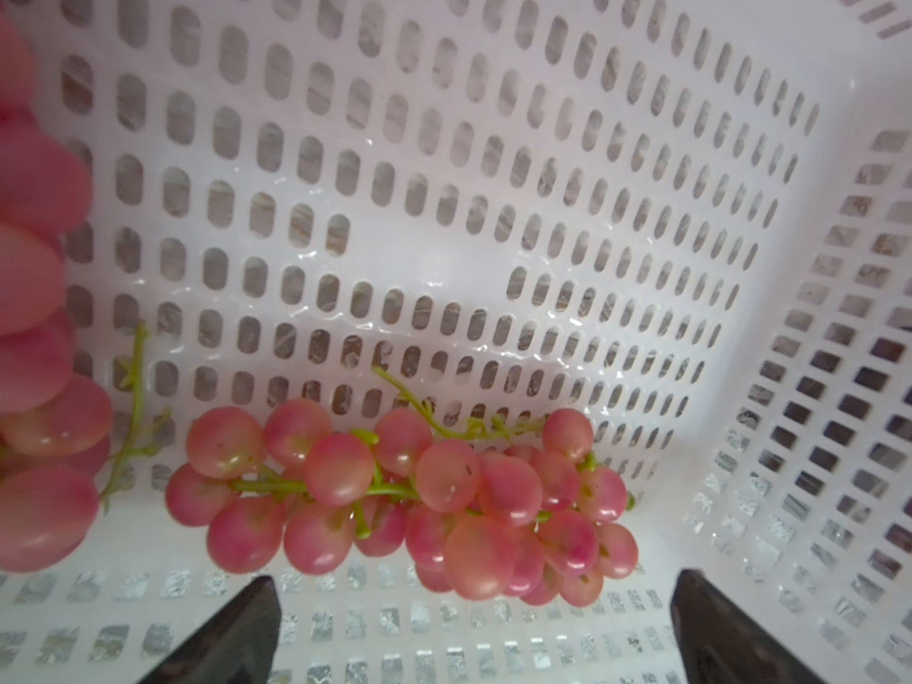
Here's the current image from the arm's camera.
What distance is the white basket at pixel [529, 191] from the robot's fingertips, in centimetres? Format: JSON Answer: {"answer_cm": 10.6}
